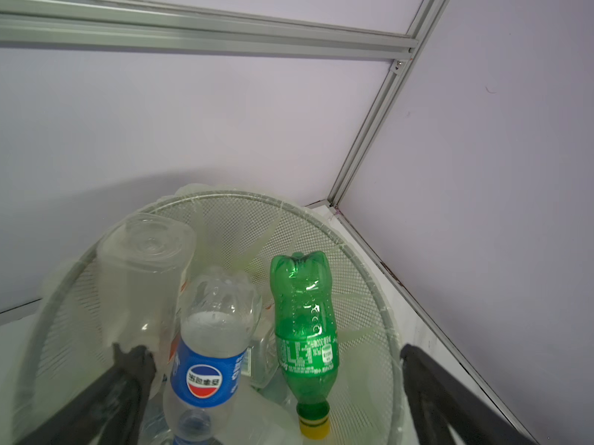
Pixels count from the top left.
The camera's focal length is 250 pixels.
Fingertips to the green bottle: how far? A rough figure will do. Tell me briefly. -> Looks like 14cm.
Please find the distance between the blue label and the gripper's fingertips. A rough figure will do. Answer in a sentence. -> It measures 10cm.
